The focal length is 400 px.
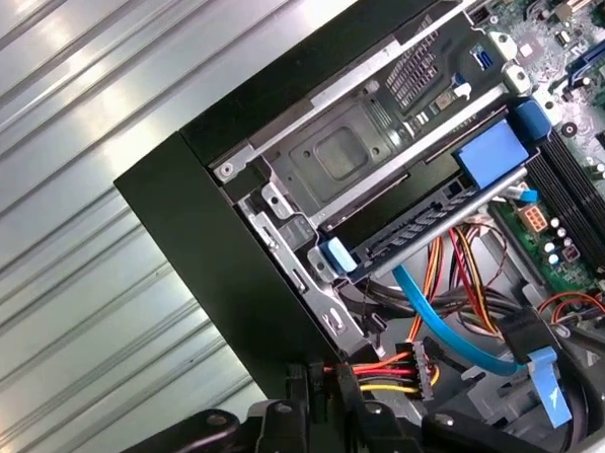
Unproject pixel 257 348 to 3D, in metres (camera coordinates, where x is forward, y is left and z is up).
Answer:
(0.169, 0.019, -0.051)

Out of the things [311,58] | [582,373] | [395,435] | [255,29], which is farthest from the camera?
[255,29]

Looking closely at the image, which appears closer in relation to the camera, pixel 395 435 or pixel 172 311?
pixel 395 435

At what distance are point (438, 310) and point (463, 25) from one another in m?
0.18

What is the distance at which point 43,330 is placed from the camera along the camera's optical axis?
345mm

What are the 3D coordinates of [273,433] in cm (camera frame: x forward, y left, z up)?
(9.5, 0.7, -4.9)

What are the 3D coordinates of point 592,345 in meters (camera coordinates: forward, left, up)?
(0.279, -0.203, -0.083)

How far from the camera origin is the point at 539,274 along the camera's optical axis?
13.01 inches

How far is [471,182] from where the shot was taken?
18.4cm

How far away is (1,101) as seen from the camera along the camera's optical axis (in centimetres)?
33.8

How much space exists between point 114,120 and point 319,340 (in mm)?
278

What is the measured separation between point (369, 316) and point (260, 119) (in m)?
0.16

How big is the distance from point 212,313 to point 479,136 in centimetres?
14.0

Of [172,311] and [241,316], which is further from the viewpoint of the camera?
[172,311]

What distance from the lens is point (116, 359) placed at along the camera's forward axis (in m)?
0.35

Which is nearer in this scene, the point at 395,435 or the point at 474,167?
the point at 395,435

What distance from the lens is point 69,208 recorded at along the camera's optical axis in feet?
1.12

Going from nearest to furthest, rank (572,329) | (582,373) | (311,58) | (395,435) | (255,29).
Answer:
(395,435), (311,58), (582,373), (572,329), (255,29)

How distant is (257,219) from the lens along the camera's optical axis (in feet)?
0.56

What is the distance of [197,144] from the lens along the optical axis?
0.17m

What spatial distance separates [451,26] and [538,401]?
30.5 centimetres

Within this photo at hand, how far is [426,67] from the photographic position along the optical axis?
240 mm

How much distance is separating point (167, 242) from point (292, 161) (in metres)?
0.18
